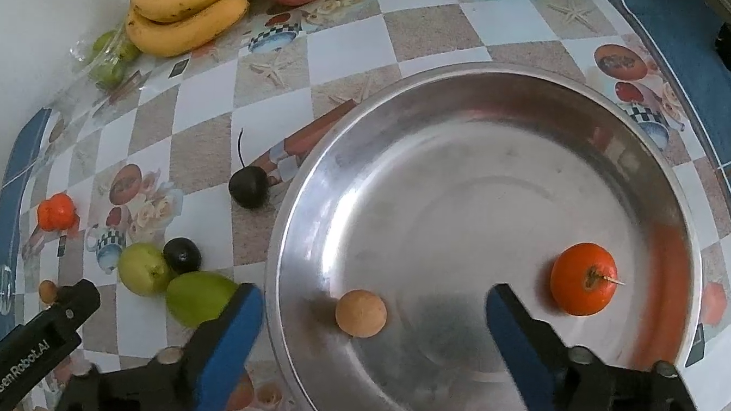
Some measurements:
- Of the two, the small tan round fruit near (360, 312) and the wide metal plate, which is closest to the camera?
- the small tan round fruit
- Let's figure out how wide the small tan round fruit near (360, 312) is.
- about 2.7 centimeters
- So which is further, the dark plum or the checkered tabletop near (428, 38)?
- the checkered tabletop
- depth check: the small orange citrus fruit near (583, 278) vs the dark stemmed cherry, which is farther
- the dark stemmed cherry
